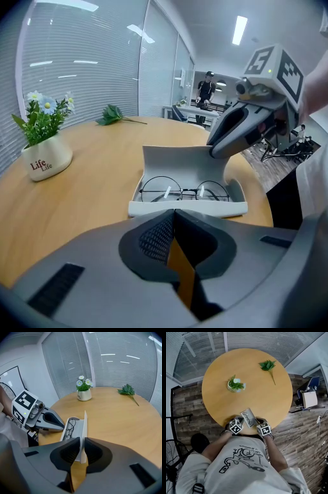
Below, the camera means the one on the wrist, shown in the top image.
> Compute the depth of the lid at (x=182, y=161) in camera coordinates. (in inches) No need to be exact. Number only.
7
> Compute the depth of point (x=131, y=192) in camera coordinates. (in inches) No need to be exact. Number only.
6
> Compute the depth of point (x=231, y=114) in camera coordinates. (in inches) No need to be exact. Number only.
6
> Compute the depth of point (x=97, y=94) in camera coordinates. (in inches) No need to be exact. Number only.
25
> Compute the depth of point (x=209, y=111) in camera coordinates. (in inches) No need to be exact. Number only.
62
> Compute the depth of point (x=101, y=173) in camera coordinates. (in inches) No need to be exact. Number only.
7
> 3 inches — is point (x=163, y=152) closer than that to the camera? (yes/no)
No
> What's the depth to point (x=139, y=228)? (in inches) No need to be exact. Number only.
3
